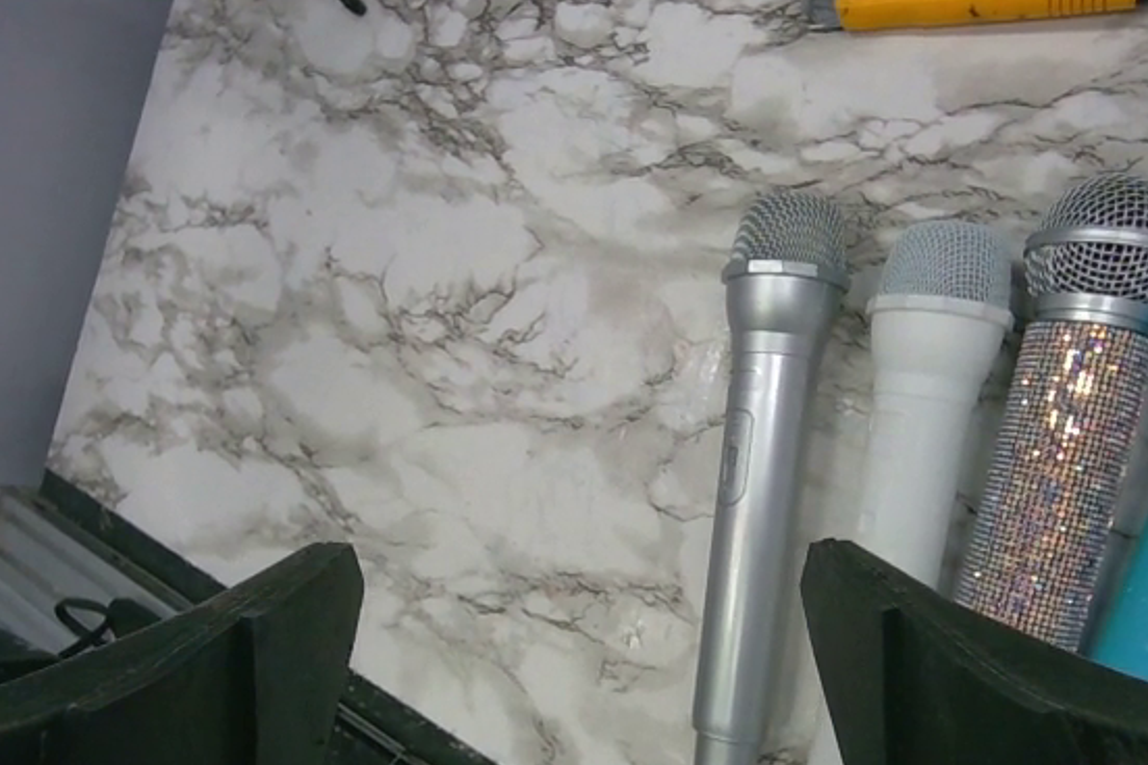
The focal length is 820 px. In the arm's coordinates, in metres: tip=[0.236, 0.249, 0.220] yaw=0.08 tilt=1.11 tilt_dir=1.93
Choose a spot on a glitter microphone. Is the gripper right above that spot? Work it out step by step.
Glitter microphone: at (1113, 254)
Where the gripper would land: (849, 576)
Gap right in the picture ≈ 0.099 m
Gap up in the picture ≈ 0.095 m
Picture right, in the arm's axes = (cos(yaw), sin(yaw)) = (cos(0.08), sin(0.08)) = (0.997, 0.080)
Picture up, in the arm's axes = (-sin(yaw), cos(yaw)) = (-0.080, 0.997)
Move = gap right * picture right + gap up * picture up = 0.099 * (0.997, 0.080) + 0.095 * (-0.080, 0.997) = (0.091, 0.103) m
Goal = tip + move = (0.236, 0.249) + (0.091, 0.103) = (0.327, 0.352) m
Length of the move = sqrt(0.091^2 + 0.103^2) = 0.137 m
Lined up (within 0.02 m)? 0.137 >= 0.02, so no
